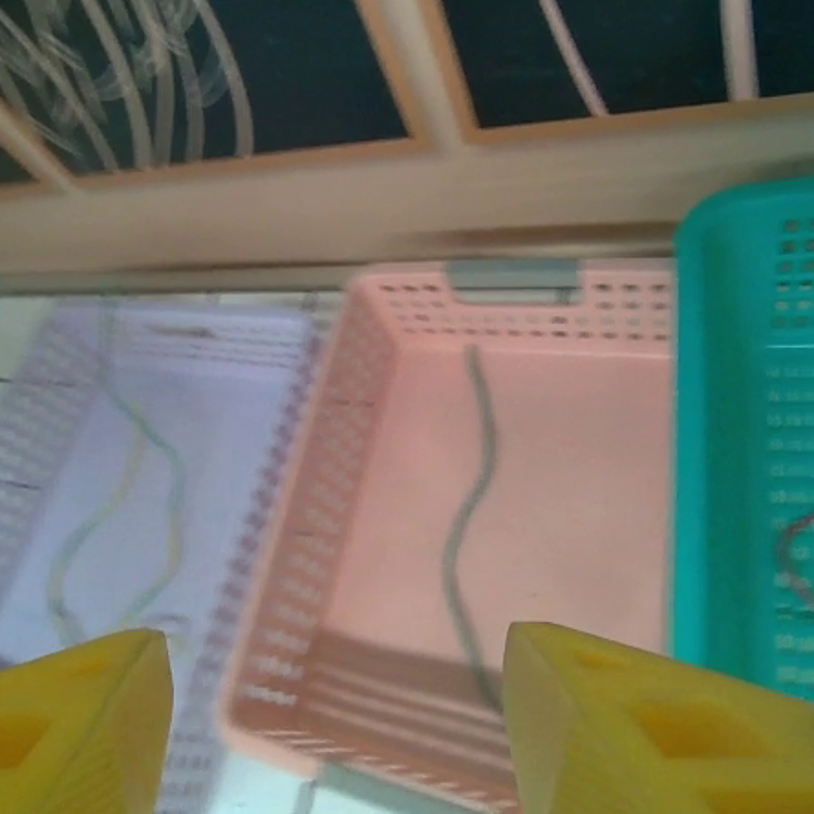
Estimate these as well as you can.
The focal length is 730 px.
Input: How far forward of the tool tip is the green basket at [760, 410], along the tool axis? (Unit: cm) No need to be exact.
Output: 29
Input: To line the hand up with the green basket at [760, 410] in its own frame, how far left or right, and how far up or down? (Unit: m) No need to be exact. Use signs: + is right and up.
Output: [+0.25, -0.12]
